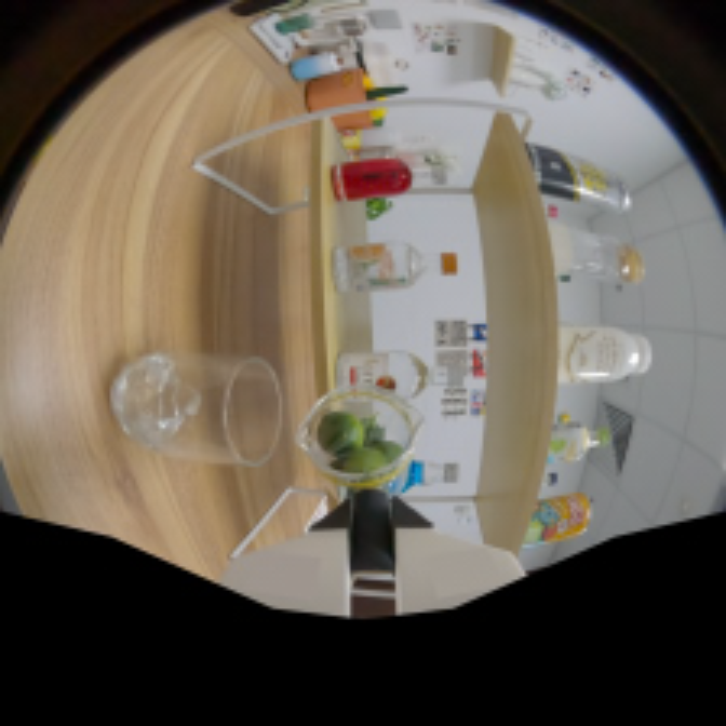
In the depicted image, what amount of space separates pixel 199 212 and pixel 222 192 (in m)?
0.056

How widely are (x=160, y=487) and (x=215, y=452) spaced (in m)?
0.145

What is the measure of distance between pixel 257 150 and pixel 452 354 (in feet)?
6.023

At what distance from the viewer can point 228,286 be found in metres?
0.315

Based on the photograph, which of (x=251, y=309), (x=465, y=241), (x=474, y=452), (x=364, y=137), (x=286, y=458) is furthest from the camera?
(x=474, y=452)

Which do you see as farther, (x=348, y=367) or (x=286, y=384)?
(x=286, y=384)

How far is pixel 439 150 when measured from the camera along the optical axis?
113.2 centimetres

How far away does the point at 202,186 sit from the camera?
23.5 centimetres

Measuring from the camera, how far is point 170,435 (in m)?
0.128

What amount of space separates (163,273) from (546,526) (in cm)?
44.5

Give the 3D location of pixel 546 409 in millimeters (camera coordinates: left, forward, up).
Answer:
(-135, 175, -33)

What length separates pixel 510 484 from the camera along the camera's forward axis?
23.6cm

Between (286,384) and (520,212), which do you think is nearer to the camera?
(520,212)

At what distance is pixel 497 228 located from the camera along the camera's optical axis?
25.8cm

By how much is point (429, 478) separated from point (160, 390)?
0.218m

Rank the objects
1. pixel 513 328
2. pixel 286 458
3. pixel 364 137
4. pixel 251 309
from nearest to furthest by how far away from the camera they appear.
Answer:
pixel 513 328
pixel 251 309
pixel 286 458
pixel 364 137

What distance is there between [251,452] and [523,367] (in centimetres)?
22.6

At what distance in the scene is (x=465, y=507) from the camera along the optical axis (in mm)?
2097

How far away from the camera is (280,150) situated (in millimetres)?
396

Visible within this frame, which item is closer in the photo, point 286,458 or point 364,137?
point 286,458

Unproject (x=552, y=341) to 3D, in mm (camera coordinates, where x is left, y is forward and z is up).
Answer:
(-134, 168, 16)

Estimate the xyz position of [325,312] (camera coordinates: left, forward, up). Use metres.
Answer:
(0.027, 0.199, 0.037)

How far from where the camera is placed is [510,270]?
0.782 feet
